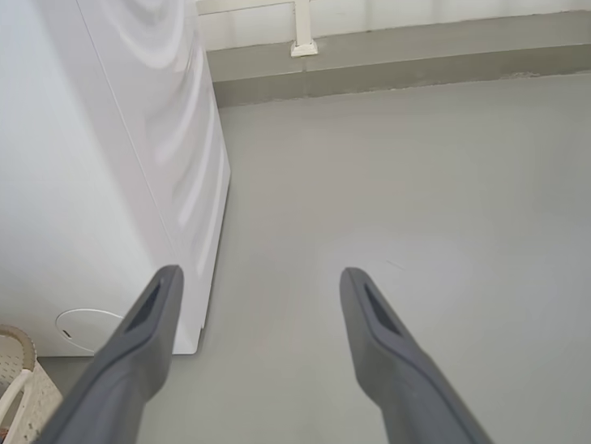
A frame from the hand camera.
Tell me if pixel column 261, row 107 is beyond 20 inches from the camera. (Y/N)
Y
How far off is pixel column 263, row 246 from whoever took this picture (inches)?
About 24.9 inches
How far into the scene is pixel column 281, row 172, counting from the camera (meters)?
About 0.766 meters
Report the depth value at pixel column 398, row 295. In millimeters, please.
About 550 millimeters
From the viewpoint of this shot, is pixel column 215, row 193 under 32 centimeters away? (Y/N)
N
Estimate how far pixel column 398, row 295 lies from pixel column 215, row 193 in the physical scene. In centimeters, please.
About 30.8 centimeters
